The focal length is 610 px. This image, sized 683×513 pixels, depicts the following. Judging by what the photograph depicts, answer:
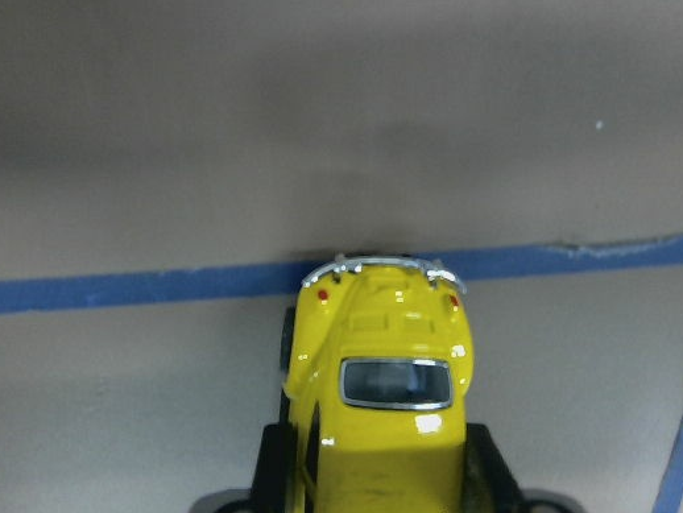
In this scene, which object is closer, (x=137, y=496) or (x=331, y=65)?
(x=331, y=65)

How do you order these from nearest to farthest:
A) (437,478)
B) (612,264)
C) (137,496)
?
1. (437,478)
2. (612,264)
3. (137,496)

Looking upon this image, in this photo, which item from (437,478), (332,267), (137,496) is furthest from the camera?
(137,496)

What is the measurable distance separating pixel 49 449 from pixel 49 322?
0.048 meters

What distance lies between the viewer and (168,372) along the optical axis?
7.19 inches

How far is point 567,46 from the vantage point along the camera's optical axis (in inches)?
5.86

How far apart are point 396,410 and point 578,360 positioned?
88 millimetres

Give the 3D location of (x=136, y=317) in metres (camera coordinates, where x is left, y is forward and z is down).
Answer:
(0.059, 0.173, 0.017)

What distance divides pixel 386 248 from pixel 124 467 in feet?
0.370

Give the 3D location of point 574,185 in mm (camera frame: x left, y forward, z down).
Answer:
(-63, 167, -19)

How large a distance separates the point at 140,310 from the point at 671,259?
15.6 cm

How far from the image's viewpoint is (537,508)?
0.115m

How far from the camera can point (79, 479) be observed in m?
0.199

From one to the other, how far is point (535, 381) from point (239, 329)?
95 mm

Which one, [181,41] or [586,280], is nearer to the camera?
[181,41]

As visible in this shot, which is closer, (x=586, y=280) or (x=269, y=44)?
(x=269, y=44)

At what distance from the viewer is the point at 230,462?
0.201 metres

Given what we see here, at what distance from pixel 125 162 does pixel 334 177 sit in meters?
0.053

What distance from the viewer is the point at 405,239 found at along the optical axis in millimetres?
170

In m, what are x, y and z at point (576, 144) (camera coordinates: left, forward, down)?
(-0.062, 0.161, -0.030)

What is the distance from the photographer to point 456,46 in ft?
0.477

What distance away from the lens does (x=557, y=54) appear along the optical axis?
149 mm

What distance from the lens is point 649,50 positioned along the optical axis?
0.500ft
